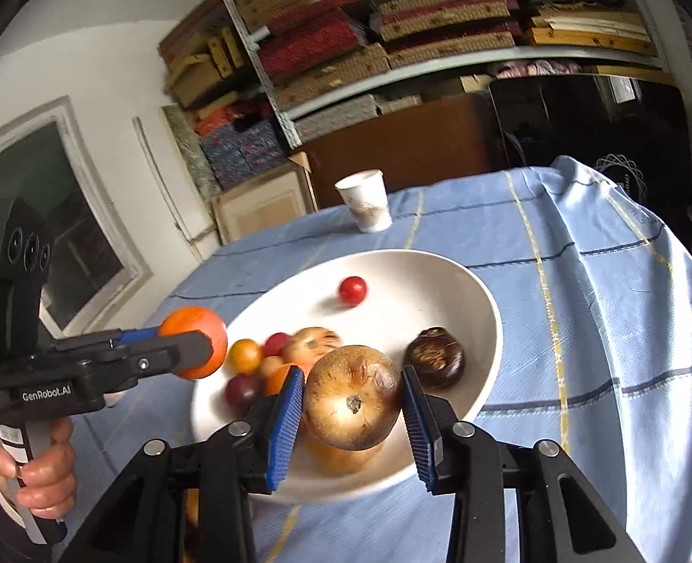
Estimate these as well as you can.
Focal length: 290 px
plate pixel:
x=447, y=280
